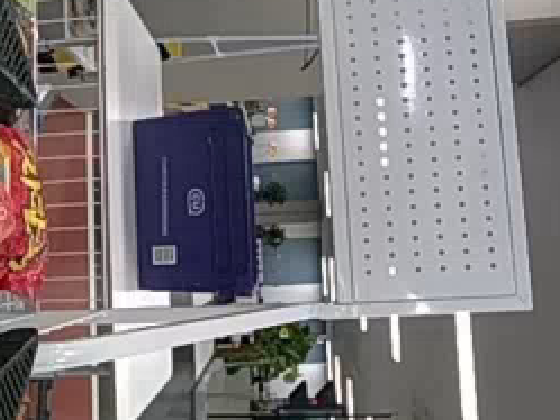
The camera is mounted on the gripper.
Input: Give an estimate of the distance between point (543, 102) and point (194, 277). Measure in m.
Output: Around 2.35 meters.
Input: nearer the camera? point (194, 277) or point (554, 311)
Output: Point (194, 277).
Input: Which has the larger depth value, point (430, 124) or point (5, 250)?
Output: Point (430, 124).
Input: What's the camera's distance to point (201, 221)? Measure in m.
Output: Around 1.35 meters.
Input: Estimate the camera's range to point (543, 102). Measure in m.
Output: Around 2.82 meters.
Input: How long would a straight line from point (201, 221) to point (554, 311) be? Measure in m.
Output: Around 2.25 meters.
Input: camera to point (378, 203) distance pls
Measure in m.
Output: Around 0.51 meters.
